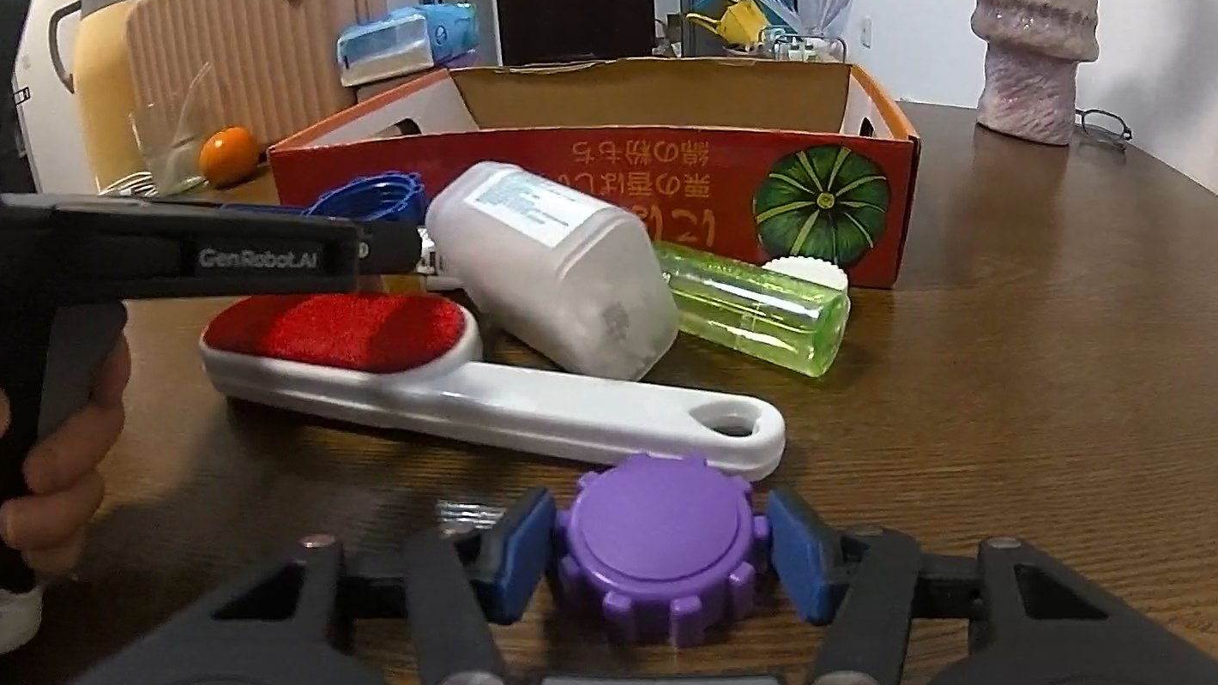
camera range to the frosted white plastic bottle at 557,269:
7.4 in
the frosted white plastic bottle at 557,269 real-world length:
3.9 in
farther from lens, the brown wooden counter at 1089,376 or the purple ridged plastic cap at 660,556:
the brown wooden counter
Distance (the purple ridged plastic cap at 660,556, the brown wooden counter at 1089,376):
7.7 in
sensor-to-red-padded white plastic lint brush at 489,385 distance:
7.4 in
the frosted white plastic bottle at 557,269 to the red-padded white plastic lint brush at 489,385 straight line:
1.6 in
